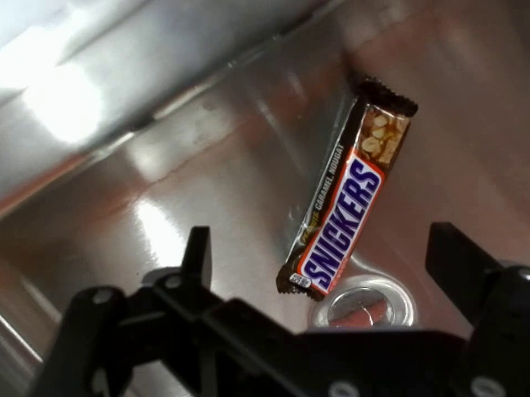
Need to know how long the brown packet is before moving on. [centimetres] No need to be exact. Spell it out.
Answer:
twelve centimetres
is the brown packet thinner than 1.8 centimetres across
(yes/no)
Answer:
no
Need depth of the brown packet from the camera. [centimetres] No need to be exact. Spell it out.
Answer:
twenty centimetres
